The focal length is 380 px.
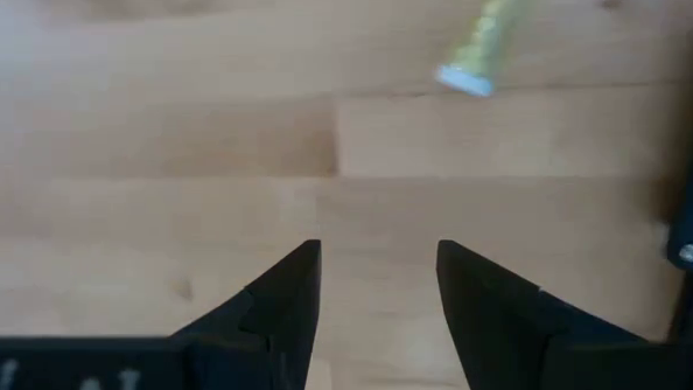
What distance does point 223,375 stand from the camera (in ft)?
0.133

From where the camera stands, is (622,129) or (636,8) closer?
(636,8)

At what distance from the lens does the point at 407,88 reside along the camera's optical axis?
7.70 inches

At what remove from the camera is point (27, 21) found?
22.3 centimetres

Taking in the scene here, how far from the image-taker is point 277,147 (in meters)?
0.224

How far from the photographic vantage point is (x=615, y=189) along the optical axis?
19.5cm

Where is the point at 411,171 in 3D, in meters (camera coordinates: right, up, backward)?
(0.036, 0.014, -0.213)

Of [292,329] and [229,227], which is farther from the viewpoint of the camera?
[229,227]

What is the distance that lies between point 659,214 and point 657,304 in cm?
5.8

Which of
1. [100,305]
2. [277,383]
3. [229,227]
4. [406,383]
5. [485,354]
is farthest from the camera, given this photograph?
[100,305]

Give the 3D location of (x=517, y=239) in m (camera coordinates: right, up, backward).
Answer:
(0.098, -0.026, -0.217)

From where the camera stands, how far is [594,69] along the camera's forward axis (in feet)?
0.574

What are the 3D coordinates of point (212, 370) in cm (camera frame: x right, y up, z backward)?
(-1.3, -1.8, -3.8)

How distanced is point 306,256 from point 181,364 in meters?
0.055

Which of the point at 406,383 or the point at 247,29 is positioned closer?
the point at 247,29

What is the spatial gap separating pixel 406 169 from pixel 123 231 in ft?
0.684

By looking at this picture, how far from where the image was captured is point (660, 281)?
0.687ft

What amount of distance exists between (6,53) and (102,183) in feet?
0.314

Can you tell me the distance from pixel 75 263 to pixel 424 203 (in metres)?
0.274

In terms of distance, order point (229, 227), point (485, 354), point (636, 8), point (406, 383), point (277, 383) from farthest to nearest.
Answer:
point (406, 383)
point (229, 227)
point (636, 8)
point (485, 354)
point (277, 383)

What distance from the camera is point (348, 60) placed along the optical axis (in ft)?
0.642

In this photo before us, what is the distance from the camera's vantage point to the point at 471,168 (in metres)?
0.206

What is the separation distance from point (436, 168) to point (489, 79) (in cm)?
5.3
